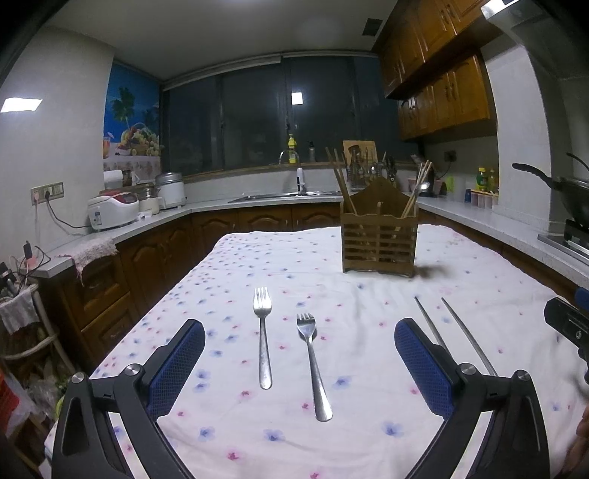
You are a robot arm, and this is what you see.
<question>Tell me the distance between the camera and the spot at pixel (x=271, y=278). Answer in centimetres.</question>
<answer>42.7 centimeters</answer>
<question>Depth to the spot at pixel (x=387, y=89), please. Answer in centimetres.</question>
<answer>160.1 centimeters</answer>
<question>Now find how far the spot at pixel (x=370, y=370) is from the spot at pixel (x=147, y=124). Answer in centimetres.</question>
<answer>245.7 centimeters</answer>
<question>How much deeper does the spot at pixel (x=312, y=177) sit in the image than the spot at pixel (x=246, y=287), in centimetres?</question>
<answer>147.2 centimeters</answer>
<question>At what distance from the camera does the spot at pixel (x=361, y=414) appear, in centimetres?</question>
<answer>14.7 centimeters</answer>
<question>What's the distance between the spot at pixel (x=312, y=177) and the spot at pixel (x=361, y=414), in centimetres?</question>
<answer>185.1 centimeters</answer>
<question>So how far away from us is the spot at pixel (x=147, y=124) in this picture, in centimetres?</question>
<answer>169.1 centimeters</answer>
